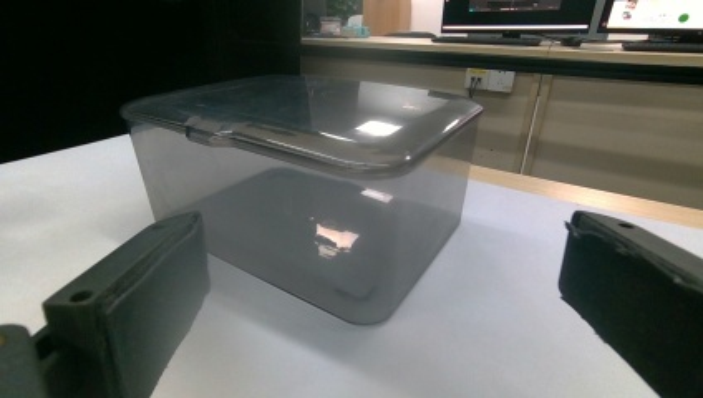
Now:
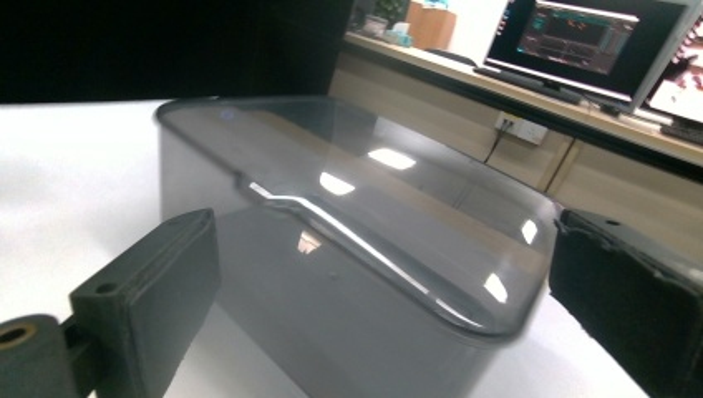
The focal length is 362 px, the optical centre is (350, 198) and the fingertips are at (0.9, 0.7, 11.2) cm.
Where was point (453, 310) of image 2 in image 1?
[359, 161]
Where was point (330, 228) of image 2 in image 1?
[259, 140]
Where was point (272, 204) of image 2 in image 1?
[215, 137]
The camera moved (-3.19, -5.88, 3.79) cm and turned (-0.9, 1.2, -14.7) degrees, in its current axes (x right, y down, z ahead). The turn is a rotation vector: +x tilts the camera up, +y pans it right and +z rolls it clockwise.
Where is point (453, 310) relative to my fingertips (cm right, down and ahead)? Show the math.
In image 1: (359, 161)
Lens distortion: small
With the camera's turn undone = (359, 161) rotated by (0.9, -1.2, 14.7) degrees = (361, 158)
Disparity in y = 158 − 310 = -152 px
Pixels from centre = 158 − 198 = -40 px
Depth = (focal length × move down − pixels from centre × move ahead) ÷ disparity = (362 × (-5.88) − (-40) × 3.79) ÷ (-152) = (-2128.56 − (-151.6)) ÷ (-152) = -1976.96 ÷ (-152) = 13.0 cm
Right of the camera = (x − centre x) × depth ÷ focal length = (453 − 350) × 13.0 ÷ 362 = 3.7 cm
Down from the camera = (y − centre y) × depth ÷ focal length = (310 − 198) × 13.0 ÷ 362 = 4.0 cm
Offset = (right, down, depth) − fingertips = (3.7, 4.0, 13.0) − (0.9, 0.7, 11.2) = (2.8, 3.3, 1.8) cm
Would the fingertips close on that exact spot? no
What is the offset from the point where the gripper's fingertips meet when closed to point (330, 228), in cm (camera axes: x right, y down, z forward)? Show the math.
In image 1: (259, 140)
Lens distortion: small
With the camera's turn undone = (259, 140) rotated by (0.9, -1.2, 14.7) degrees = (269, 112)
Disparity in y = 112 − 228 = -116 px
Pixels from centre = 112 − 198 = -86 px
Depth = (focal length × move down − pixels from centre × move ahead) ÷ disparity = (362 × (-5.88) − (-86) × 3.79) ÷ (-116) = (-2128.56 − (-325.94)) ÷ (-116) = -1802.62 ÷ (-116) = 15.5 cm
Right of the camera = (x − centre x) × depth ÷ focal length = (330 − 350) × 15.5 ÷ 362 = -0.9 cm
Down from the camera = (y − centre y) × depth ÷ focal length = (228 − 198) × 15.5 ÷ 362 = 1.3 cm
Offset = (right, down, depth) − fingertips = (-0.9, 1.3, 15.5) − (0.9, 0.7, 11.2) = (-1.8, 0.6, 4.3) cm
Would the fingertips close on that exact spot? no
